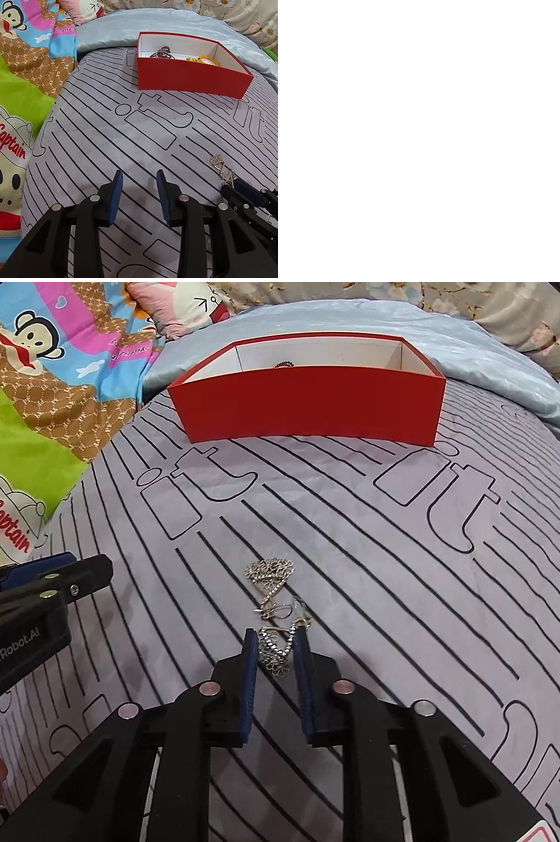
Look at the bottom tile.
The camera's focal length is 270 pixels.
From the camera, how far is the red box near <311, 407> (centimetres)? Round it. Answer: ~18 centimetres
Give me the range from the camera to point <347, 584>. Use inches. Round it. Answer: ~5 inches
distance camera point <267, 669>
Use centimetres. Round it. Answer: ~12 centimetres
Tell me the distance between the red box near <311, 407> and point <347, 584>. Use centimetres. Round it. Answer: ~14 centimetres
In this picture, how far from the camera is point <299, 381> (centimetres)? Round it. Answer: ~17 centimetres
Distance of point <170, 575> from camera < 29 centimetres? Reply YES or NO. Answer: YES
